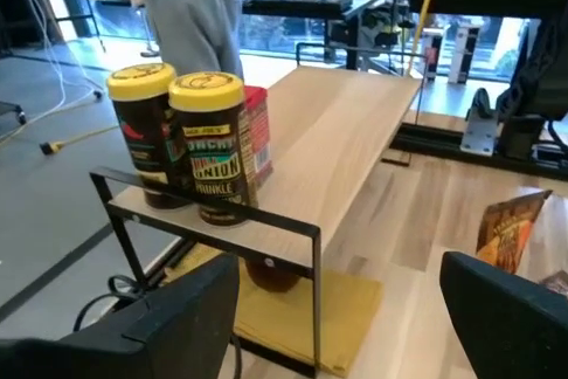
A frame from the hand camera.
Which direction, left or right, would you tug the yellow-lidded spice jar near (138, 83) to get it nearer the middle of the image?
Right.
Would packing the yellow-lidded spice jar away shrink the tally of items right of the gripper in the camera's view?
No.
